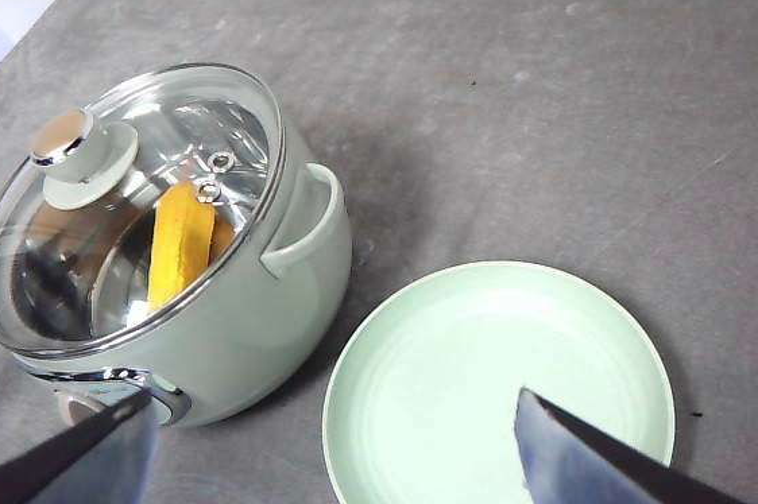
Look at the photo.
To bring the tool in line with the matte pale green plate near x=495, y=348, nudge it right.
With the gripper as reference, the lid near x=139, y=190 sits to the left.
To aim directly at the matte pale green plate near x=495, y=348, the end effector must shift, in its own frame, down.
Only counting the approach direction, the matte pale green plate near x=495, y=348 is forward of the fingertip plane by 24 cm.
